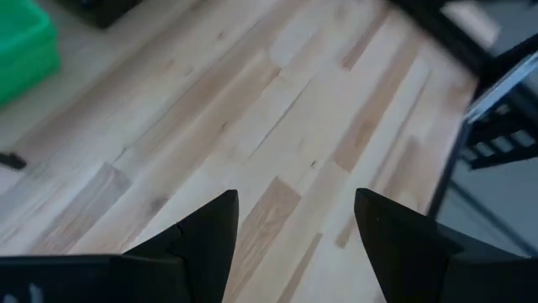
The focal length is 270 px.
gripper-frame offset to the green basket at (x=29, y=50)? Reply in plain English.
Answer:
About 21.5 centimetres left, 6.0 centimetres up and 14.6 centimetres forward.
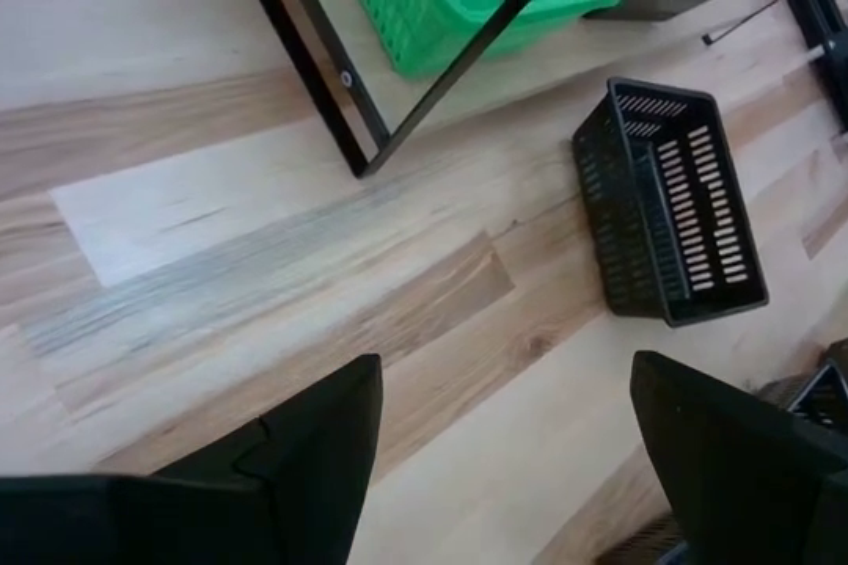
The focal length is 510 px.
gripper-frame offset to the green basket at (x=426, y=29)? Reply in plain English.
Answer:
About 2.4 centimetres left, 8.4 centimetres up and 13.1 centimetres forward.
